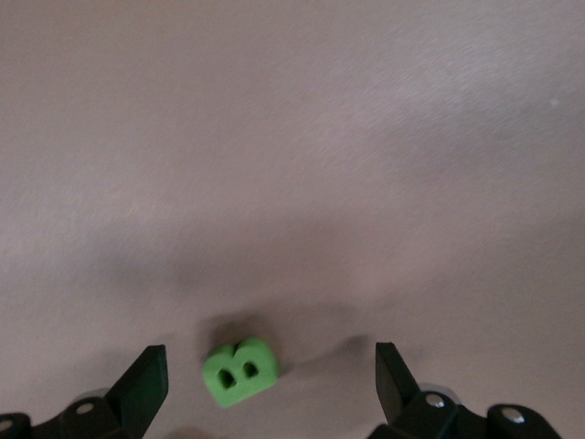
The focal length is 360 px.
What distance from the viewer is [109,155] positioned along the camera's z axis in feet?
0.520

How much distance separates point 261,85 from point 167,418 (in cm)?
16.4

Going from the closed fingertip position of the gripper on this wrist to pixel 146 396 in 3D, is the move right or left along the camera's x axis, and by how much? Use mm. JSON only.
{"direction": "left", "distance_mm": 43}

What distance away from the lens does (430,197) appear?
15.4cm

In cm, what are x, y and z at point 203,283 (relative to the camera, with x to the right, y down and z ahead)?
(-4.2, 2.9, 16.3)

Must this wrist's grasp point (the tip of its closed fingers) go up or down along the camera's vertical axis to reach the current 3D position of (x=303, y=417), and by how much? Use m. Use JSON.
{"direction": "down", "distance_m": 0.035}

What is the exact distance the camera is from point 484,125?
0.491 feet

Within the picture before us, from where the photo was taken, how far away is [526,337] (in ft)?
0.523

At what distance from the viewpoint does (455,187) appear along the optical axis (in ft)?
0.502

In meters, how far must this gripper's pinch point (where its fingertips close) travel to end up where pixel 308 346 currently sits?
0.017

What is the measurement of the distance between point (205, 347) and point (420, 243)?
110 mm

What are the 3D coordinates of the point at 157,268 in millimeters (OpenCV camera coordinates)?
(-63, 22, 163)

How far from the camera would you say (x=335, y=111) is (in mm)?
152

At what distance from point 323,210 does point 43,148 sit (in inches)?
5.12

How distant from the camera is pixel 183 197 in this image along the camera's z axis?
15.9cm

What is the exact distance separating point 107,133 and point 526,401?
0.746 feet

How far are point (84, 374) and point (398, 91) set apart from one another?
0.197 m

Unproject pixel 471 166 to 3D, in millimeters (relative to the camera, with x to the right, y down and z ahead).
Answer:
(76, -23, 152)

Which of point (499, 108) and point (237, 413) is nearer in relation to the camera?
point (499, 108)

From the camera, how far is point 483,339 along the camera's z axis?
0.526 feet

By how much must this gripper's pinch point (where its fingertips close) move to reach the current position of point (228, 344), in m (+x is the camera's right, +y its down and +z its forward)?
(-0.020, -0.002, 0.002)

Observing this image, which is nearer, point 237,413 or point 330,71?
point 330,71

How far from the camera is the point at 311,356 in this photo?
0.165m

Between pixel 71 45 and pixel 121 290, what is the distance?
4.39 inches

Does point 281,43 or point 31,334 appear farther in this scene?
point 31,334
